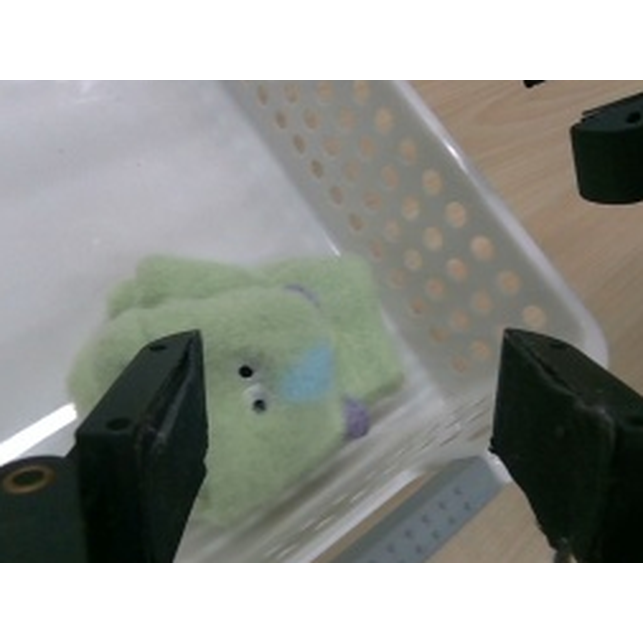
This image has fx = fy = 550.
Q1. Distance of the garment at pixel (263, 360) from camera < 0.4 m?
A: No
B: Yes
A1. B

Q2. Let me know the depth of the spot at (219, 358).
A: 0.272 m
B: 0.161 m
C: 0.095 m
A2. B

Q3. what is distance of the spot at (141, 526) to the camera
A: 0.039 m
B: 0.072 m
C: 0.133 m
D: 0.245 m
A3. B

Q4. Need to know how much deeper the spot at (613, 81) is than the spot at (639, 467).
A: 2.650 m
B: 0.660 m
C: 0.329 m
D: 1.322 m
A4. C

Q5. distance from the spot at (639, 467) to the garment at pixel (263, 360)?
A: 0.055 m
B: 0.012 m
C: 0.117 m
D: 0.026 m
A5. C

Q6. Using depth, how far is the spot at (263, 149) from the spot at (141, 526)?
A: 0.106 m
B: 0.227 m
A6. B

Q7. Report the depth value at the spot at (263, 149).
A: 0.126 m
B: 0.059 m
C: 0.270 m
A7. C

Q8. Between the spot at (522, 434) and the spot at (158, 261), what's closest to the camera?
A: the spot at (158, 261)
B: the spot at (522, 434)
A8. B

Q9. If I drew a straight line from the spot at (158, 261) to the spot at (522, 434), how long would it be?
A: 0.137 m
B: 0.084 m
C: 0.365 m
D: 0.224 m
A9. A

